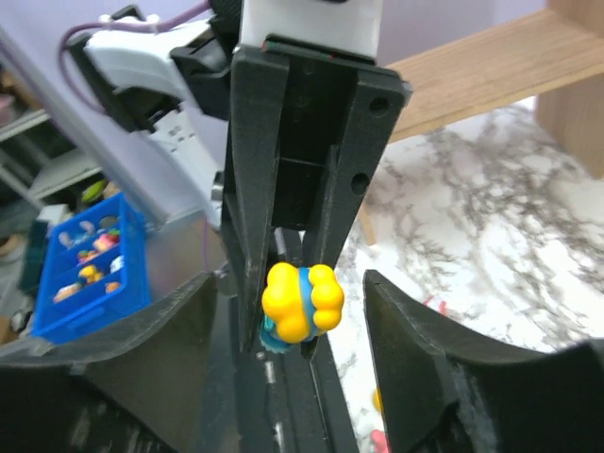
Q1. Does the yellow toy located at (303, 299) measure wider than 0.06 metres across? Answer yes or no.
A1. No

